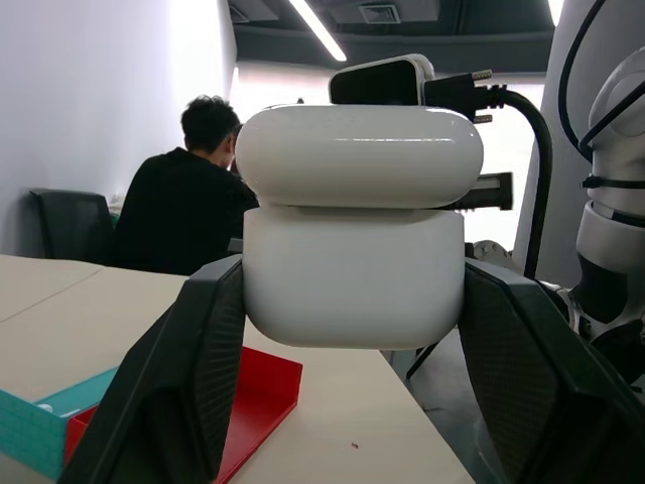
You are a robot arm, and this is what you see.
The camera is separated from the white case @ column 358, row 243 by 8.5 cm.
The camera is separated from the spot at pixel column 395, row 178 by 7.7 cm.
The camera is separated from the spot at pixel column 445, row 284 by 8.6 cm.
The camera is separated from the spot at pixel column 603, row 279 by 30.2 cm.
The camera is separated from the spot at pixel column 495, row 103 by 17.0 cm.
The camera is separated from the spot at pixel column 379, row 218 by 8.6 cm.
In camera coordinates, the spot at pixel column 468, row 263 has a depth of 9.4 cm.
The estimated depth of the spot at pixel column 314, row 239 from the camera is 8.6 cm.
